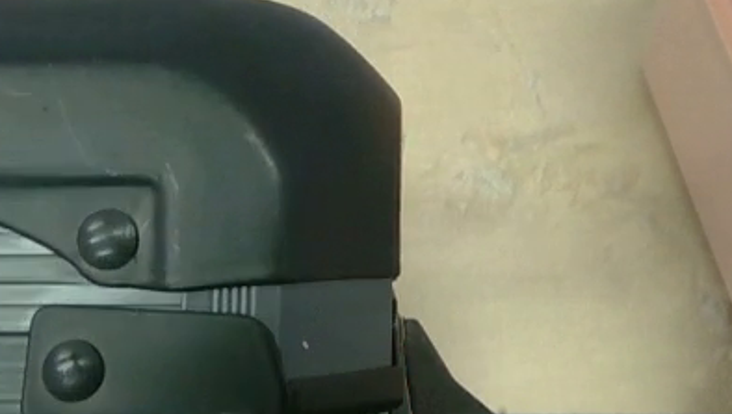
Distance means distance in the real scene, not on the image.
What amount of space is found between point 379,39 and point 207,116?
32.2 cm

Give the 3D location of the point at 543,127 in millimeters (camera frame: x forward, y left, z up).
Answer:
(370, -82, 37)

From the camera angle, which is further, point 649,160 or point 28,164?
point 649,160

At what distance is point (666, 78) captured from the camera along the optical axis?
33.7 cm

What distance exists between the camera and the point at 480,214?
0.36 meters

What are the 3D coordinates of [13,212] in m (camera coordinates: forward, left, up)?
(0.080, 0.034, 0.000)

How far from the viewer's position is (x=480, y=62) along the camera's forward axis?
384 millimetres

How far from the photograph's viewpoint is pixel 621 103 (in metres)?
0.37

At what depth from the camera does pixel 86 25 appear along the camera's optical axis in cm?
8.0

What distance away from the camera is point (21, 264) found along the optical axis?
0.08 metres

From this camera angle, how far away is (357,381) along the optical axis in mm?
84

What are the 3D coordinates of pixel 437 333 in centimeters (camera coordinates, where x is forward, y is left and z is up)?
(33.9, -3.0, -5.1)

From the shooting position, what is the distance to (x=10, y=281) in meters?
0.08

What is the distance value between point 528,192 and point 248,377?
0.960 ft

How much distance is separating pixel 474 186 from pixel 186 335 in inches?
11.40

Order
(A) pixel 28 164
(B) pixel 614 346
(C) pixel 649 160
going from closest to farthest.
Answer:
1. (A) pixel 28 164
2. (B) pixel 614 346
3. (C) pixel 649 160

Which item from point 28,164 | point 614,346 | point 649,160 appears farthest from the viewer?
point 649,160

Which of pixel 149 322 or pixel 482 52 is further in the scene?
pixel 482 52

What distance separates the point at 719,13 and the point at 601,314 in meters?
0.14

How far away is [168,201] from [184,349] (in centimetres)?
1.5

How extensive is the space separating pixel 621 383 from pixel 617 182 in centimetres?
8.8

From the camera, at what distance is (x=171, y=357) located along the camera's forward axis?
0.262 ft
